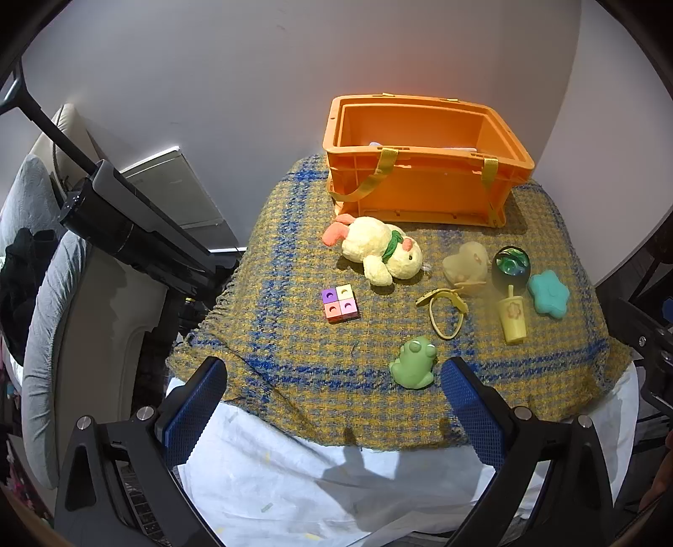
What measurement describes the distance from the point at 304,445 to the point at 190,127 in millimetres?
635

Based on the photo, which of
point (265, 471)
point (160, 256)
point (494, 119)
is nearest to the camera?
point (265, 471)

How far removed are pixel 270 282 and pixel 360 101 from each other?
346 mm

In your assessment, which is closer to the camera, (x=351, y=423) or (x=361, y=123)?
(x=351, y=423)

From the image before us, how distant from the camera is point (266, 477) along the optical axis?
8.65 inches

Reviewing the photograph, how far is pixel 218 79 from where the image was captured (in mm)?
336

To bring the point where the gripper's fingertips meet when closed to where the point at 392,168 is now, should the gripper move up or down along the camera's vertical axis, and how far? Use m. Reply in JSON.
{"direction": "up", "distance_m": 0.179}

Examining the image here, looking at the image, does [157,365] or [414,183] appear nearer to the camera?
[414,183]

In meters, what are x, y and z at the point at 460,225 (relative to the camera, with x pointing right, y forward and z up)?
(0.205, 0.380, 0.095)

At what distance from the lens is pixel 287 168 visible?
0.555 meters

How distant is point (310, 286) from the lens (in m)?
0.375

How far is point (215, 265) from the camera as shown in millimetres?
744

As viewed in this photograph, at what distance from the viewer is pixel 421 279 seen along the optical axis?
1.161 ft

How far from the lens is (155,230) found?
19.41 inches

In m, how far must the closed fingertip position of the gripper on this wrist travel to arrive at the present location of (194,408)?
0.076

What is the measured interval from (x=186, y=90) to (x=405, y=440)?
2.276 ft

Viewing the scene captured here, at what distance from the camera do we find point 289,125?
0.452 metres

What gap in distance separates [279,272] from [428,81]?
44.7 centimetres

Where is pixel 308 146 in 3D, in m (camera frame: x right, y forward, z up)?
(-0.056, 0.502, 0.296)

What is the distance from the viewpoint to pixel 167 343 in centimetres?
77.9

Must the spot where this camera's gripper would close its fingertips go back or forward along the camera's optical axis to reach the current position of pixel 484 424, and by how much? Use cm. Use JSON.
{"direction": "back", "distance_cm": 6.5}

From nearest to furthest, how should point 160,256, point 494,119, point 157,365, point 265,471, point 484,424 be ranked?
point 484,424 < point 265,471 < point 494,119 < point 160,256 < point 157,365

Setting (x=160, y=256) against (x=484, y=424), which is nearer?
(x=484, y=424)

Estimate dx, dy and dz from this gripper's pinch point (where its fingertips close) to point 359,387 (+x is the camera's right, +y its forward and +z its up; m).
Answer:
(0.030, 0.165, -0.091)

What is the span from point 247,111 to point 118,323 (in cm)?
69.5

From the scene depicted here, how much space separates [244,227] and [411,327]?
62.7 centimetres

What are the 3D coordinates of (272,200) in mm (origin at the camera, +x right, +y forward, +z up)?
(-117, 463, 157)
